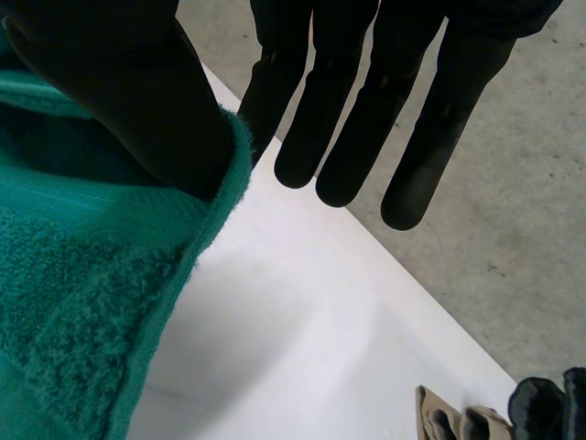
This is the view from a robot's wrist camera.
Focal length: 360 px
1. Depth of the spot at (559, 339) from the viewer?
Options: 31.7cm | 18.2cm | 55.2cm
55.2cm
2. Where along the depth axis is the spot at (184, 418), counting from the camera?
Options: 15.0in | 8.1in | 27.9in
8.1in
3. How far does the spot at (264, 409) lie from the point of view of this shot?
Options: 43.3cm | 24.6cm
24.6cm
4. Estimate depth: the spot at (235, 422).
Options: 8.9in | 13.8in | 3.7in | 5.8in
8.9in
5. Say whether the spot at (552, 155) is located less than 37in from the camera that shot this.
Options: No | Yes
Yes
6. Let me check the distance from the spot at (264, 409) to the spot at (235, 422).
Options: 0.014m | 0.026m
0.026m
